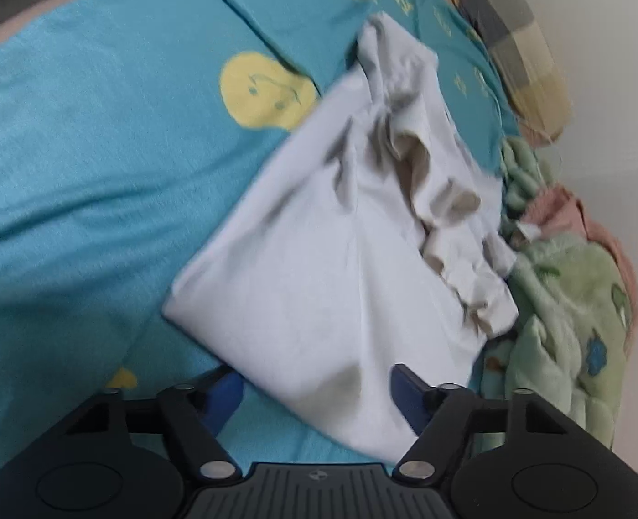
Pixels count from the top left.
Which is nearer to the camera, would you say: the checked pillow near (521, 63) or point (89, 282)?
Answer: point (89, 282)
How much farther away does the fluffy green blanket near (580, 337) sit than point (204, 247) in centimetres?
Answer: 22.1
camera to the teal bedsheet near (64, 177) distance pls
In centimetres, please.
Answer: 11.1
Need the closer of point (290, 174) and point (82, 205) to the camera.
Answer: point (82, 205)
